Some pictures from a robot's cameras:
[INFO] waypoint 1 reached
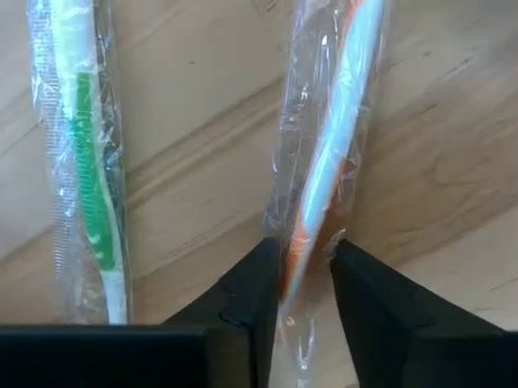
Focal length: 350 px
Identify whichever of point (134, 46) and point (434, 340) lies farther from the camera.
point (134, 46)
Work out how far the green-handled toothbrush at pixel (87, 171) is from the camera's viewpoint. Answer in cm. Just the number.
10.8
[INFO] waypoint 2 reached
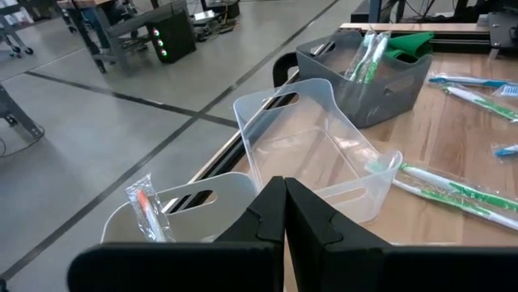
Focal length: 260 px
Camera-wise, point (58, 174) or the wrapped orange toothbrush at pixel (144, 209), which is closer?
wrapped orange toothbrush at pixel (144, 209)
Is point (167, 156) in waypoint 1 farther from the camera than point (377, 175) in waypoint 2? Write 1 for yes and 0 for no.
0
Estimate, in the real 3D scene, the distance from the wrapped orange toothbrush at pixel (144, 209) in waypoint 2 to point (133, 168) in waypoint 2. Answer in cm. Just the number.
174.9
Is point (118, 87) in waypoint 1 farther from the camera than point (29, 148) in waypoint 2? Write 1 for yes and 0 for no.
0
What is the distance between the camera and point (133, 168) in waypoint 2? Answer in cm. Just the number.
180.2
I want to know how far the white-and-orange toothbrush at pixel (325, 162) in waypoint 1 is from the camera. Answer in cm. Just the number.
10.0
